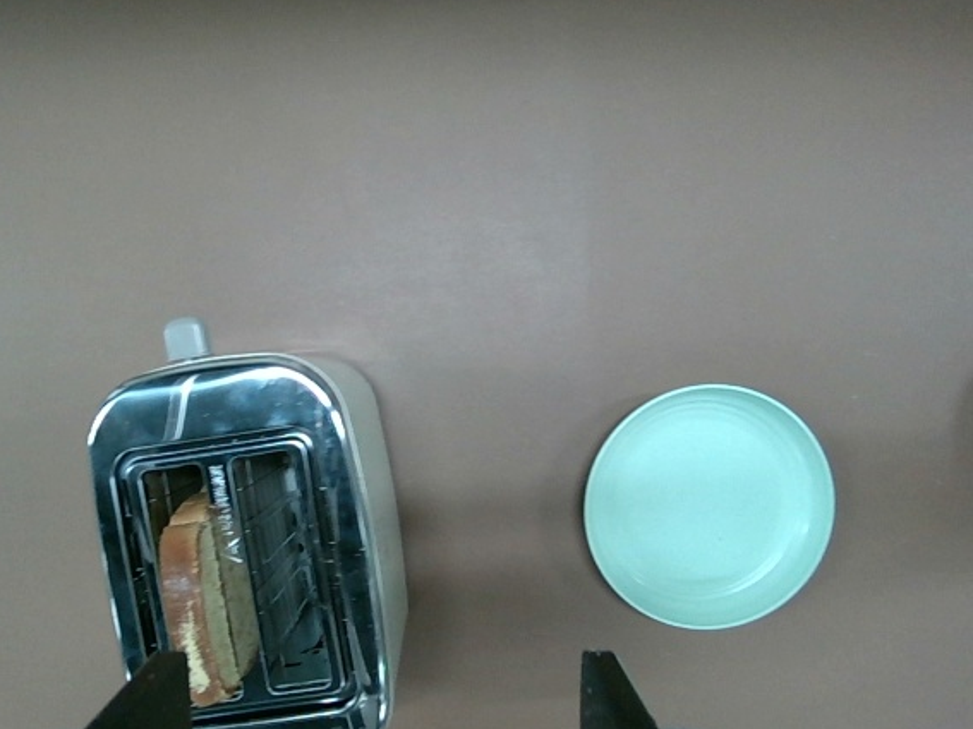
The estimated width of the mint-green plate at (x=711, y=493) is 197 mm.
